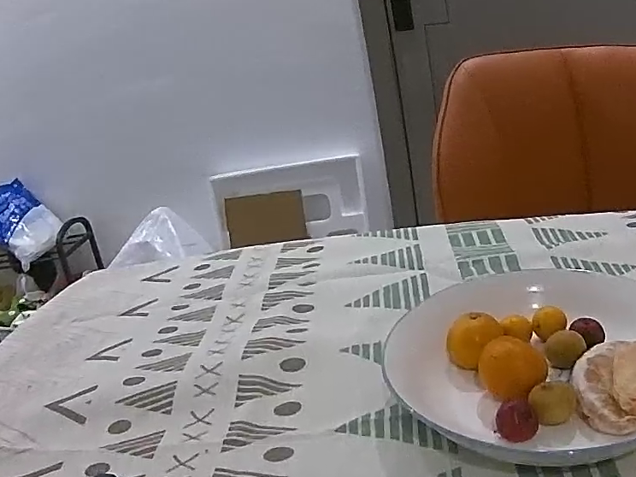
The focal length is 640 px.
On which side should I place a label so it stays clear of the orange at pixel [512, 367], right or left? Left.
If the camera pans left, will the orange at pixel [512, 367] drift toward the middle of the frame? No.
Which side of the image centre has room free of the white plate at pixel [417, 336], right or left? Left.
